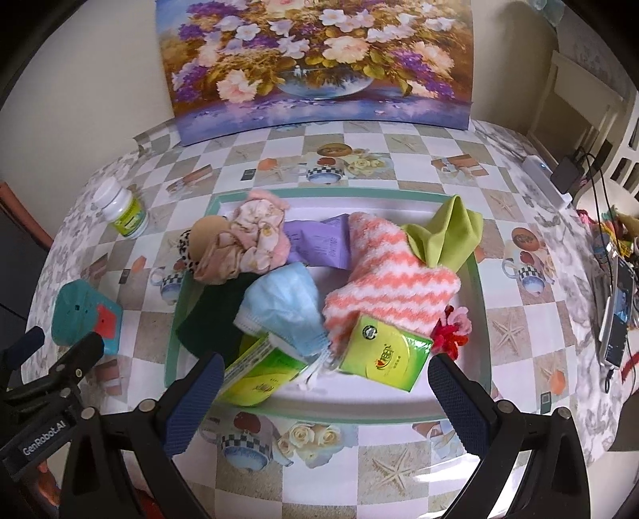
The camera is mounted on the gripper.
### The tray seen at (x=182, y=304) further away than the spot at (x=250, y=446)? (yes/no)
yes

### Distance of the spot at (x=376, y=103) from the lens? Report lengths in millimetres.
~348 mm

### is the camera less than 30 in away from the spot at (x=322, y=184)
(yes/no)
yes

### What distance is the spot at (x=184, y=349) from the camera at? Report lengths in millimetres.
~214 mm

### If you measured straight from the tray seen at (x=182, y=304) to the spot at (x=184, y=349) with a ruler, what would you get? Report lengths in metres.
~0.047 m

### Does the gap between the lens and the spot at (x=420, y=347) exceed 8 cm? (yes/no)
yes

